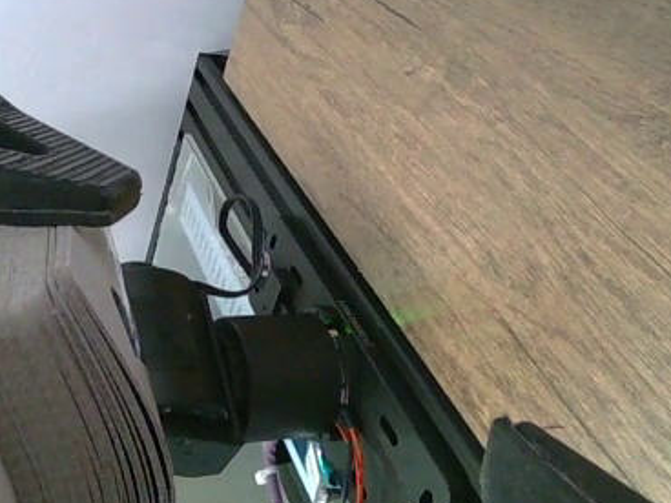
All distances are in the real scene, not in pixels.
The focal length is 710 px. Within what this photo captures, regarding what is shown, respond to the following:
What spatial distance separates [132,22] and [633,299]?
425 millimetres

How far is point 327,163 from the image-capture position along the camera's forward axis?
0.400 m

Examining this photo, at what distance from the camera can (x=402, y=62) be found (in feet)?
1.118

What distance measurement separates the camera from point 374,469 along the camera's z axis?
34.7 centimetres

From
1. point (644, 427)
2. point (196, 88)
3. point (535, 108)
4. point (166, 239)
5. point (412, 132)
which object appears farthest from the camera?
point (166, 239)

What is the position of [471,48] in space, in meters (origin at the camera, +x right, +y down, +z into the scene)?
(0.056, -0.085, 0.302)

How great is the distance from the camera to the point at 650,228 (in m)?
0.237

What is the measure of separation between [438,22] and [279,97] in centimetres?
15.0

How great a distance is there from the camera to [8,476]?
7.5 cm

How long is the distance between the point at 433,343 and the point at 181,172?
0.340m

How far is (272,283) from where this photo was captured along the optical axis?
0.426 meters

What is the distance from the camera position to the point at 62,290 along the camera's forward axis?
0.255ft

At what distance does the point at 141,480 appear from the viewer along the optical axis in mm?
82

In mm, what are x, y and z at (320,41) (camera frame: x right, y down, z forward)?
(-9, -121, 404)

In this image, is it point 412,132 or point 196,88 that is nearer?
point 412,132

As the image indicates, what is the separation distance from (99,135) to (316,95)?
0.253 meters

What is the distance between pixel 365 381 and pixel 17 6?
364mm

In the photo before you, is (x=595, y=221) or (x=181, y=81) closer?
(x=595, y=221)

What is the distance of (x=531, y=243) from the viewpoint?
27.8 centimetres

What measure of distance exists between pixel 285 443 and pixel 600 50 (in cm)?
28.9

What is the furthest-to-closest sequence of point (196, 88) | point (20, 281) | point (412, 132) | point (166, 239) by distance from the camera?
1. point (166, 239)
2. point (196, 88)
3. point (412, 132)
4. point (20, 281)

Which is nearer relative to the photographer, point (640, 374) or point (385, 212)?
point (640, 374)

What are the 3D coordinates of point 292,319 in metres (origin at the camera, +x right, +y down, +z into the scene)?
(-0.023, 0.034, 0.366)
